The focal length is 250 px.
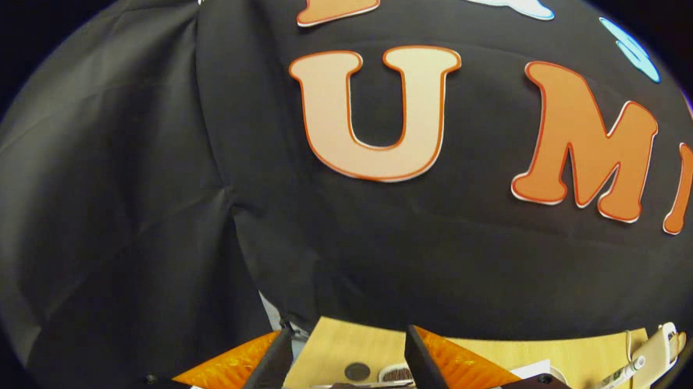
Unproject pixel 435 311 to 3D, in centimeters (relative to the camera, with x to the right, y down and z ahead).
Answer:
(24.1, 34.5, 56.3)

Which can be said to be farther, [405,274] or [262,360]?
[405,274]

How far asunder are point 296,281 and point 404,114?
66.1 cm

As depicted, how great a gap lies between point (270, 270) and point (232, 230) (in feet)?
0.688

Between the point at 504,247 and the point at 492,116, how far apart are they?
0.294m

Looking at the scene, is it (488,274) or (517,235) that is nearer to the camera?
(517,235)

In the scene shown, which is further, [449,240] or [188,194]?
[188,194]

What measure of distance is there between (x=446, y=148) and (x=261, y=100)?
0.447m

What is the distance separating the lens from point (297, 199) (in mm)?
637

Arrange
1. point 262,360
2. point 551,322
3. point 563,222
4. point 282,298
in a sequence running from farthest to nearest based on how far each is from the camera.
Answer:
point 282,298 → point 551,322 → point 563,222 → point 262,360

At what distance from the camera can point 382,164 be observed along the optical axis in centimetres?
49.5

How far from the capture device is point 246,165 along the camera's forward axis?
0.656 m

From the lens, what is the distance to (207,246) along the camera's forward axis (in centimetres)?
63.0

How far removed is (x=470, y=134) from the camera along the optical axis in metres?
0.392

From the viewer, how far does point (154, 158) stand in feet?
1.529

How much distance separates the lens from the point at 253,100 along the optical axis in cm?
56.6

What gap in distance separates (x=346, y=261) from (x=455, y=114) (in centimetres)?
47.7

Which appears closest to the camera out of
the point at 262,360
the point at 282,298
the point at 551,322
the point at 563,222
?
the point at 262,360

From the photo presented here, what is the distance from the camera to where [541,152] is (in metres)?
0.336

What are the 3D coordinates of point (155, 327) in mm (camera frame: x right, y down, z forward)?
(-498, 358, 408)

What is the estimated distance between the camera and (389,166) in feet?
1.601

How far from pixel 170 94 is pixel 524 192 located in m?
0.833

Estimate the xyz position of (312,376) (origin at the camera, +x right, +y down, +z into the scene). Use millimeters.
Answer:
(-78, 447, 406)
